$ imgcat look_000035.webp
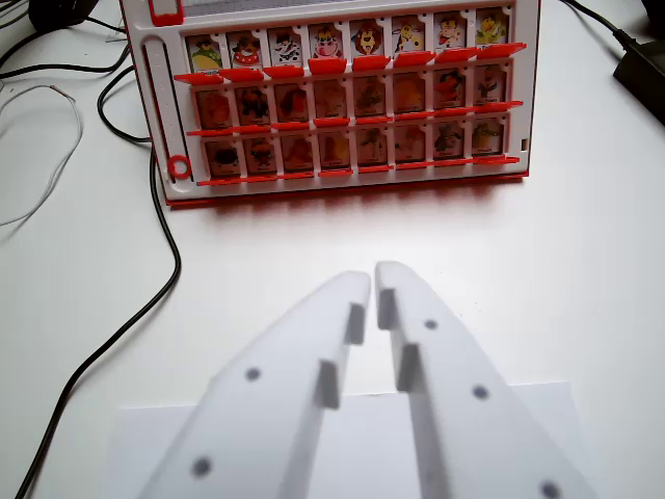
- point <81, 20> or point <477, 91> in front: Point <477, 91>.
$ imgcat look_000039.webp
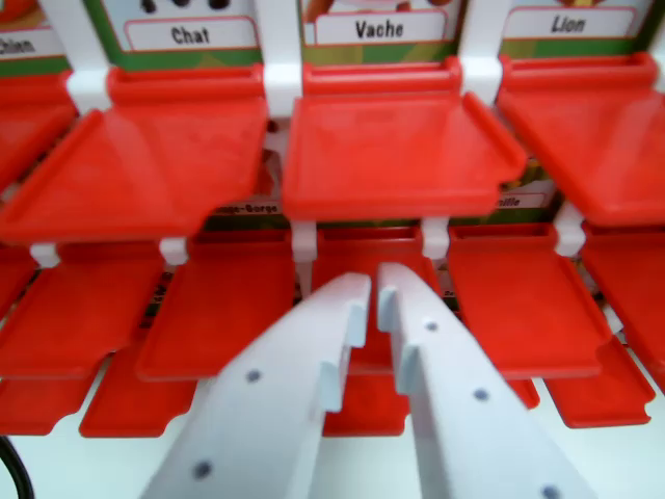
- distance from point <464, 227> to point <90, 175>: 0.08 m.
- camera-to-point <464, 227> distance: 0.09 m.
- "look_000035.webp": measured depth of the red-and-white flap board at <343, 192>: 0.31 m.
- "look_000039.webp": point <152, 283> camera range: 0.08 m.
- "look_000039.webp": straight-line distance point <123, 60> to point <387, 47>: 0.05 m.
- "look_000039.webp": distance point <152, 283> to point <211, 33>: 0.05 m.
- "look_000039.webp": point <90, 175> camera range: 0.05 m.
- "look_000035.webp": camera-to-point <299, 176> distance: 0.29 m.
